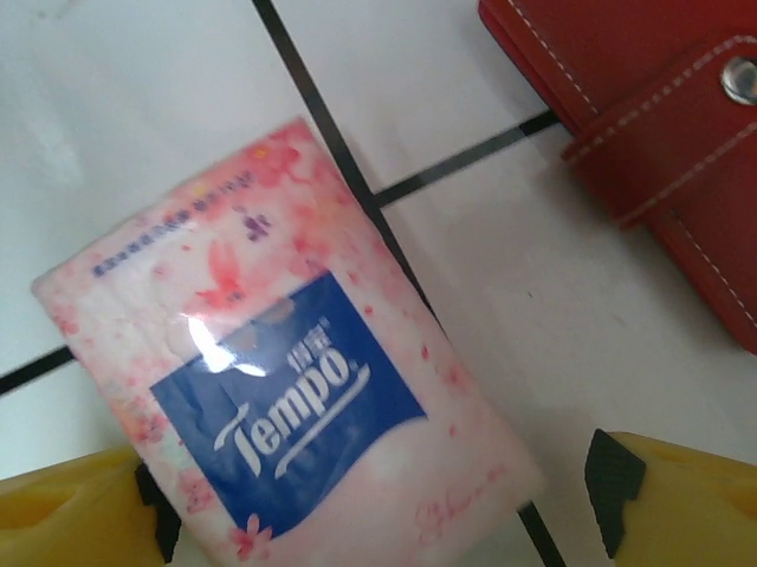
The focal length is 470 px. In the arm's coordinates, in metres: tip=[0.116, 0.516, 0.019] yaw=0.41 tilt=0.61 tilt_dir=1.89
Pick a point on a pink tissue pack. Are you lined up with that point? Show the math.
Pink tissue pack: pixel (285, 391)
Where the gripper would land, going straight down: (386, 455)
Gap right in the picture ≈ -0.017 m
Gap up in the picture ≈ 0.016 m
Picture right, in the arm's axes = (cos(yaw), sin(yaw)) = (cos(0.41), sin(0.41)) = (0.917, 0.399)
Picture up, in the arm's axes = (-sin(yaw), cos(yaw)) = (-0.399, 0.917)
Move = gap right · picture right + gap up · picture up = -0.017 · (0.917, 0.399) + 0.016 · (-0.399, 0.917) = (-0.022, 0.008) m
New position = tip + move = (0.116, 0.516) + (-0.022, 0.008) = (0.094, 0.524) m
Distance to move = √((-0.022)² + 0.008²) = 0.023 m
Lined up (within 0.02 m)? 0.023 ≥ 0.02, so no
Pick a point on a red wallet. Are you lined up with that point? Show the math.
Red wallet: pixel (662, 155)
Where the gripper would land, going straight down: (386, 455)
Gap right in the picture ≈ 0.055 m
Gap up in the picture ≈ 0.059 m
Picture right, in the arm's axes = (cos(yaw), sin(yaw)) = (cos(0.41), sin(0.41)) = (0.917, 0.399)
Picture up, in the arm's axes = (-sin(yaw), cos(yaw)) = (-0.399, 0.917)
Move = gap right · picture right + gap up · picture up = 0.055 · (0.917, 0.399) + 0.059 · (-0.399, 0.917) = (0.027, 0.076) m
New position = tip + move = (0.116, 0.516) + (0.027, 0.076) = (0.143, 0.592) m
Distance to move = √(0.027² + 0.076²) = 0.081 m
Lined up (within 0.02 m)? 0.081 ≥ 0.02, so no
